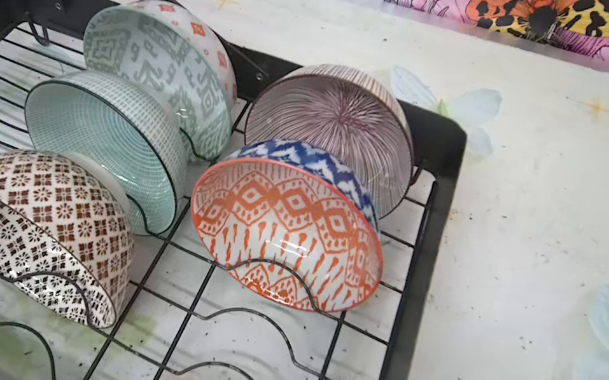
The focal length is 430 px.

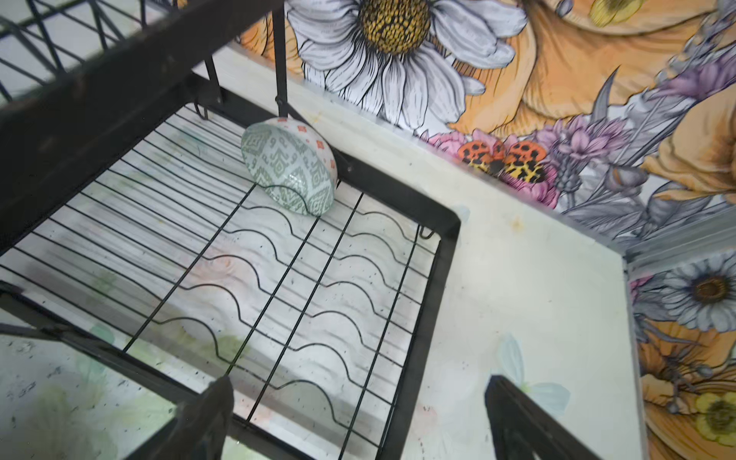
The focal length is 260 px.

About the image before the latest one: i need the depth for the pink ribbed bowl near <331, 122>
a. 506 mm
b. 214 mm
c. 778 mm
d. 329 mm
d
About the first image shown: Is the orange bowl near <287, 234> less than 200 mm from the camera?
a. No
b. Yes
a
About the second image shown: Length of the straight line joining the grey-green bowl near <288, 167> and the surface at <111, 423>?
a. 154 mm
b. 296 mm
b
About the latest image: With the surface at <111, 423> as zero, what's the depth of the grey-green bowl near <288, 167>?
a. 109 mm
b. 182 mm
a
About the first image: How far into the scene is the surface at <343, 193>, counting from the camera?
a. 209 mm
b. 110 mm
a
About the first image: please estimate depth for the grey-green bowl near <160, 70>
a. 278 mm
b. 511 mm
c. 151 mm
a
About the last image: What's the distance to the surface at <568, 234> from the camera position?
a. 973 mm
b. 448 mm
b
